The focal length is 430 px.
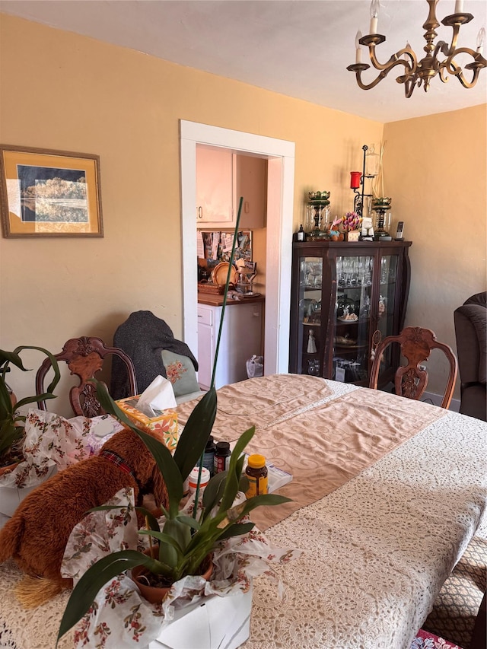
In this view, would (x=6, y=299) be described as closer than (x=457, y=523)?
No

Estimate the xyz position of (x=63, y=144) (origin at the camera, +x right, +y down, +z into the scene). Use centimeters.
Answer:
(-86, -86, 206)

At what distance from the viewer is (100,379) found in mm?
2318

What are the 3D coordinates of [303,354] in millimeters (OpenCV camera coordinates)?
(461, 229, 3336)

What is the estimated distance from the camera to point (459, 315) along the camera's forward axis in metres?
2.57

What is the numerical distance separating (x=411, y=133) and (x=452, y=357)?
244 centimetres

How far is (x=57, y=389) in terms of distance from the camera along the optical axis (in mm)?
2176

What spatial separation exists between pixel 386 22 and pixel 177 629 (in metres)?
2.30

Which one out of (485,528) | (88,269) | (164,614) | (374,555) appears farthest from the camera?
(88,269)

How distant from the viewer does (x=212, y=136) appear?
257cm

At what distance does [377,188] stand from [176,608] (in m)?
3.78

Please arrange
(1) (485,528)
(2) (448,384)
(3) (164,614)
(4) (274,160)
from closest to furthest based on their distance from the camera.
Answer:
1. (3) (164,614)
2. (1) (485,528)
3. (2) (448,384)
4. (4) (274,160)

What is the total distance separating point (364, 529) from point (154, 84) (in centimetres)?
233

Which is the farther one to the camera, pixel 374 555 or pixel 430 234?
pixel 430 234

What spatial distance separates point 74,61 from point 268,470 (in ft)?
6.72

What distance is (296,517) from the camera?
38.2 inches

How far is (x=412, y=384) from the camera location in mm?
1934

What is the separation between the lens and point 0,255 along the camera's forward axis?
194cm

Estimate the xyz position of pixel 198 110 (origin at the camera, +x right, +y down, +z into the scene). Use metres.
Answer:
(-0.26, -1.24, 2.51)

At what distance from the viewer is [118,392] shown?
2199 mm

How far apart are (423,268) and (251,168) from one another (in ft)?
5.42

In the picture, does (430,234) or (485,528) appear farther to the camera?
(430,234)

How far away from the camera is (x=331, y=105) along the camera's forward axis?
3.15 meters
